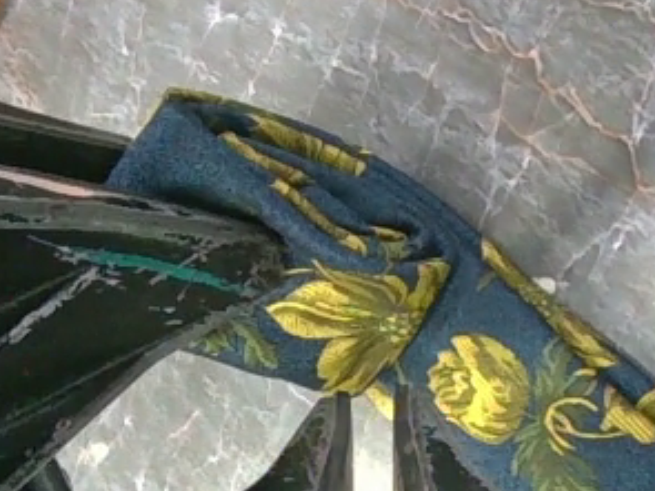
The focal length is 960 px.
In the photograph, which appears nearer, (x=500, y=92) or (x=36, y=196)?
(x=36, y=196)

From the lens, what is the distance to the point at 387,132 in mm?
205

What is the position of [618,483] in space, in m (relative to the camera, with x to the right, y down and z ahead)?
(0.051, 0.042, 0.163)

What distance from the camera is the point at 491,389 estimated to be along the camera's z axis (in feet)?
0.590

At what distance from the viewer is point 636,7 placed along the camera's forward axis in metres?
0.168

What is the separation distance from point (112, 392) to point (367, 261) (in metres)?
0.049

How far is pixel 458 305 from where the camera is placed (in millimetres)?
184

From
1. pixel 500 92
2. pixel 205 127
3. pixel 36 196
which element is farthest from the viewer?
pixel 500 92

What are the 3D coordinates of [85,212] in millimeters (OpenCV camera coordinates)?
(-35, -5, 143)

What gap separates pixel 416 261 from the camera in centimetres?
17.7

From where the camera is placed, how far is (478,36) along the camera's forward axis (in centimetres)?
19.0

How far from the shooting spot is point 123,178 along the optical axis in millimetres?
163

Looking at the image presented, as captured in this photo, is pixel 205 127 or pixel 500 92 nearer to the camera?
pixel 205 127

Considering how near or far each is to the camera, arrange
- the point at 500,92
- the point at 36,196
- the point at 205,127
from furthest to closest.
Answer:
the point at 500,92, the point at 205,127, the point at 36,196

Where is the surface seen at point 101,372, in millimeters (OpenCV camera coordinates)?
(-37, 21, 160)

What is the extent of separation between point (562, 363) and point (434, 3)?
0.253 ft

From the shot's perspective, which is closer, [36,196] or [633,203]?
[36,196]

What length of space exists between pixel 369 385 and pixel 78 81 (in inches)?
5.23

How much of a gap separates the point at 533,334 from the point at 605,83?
47 millimetres

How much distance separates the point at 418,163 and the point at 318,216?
40 millimetres

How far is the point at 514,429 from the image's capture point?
17.7 cm

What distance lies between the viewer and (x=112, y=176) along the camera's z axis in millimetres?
164

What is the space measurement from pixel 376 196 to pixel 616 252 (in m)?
0.046
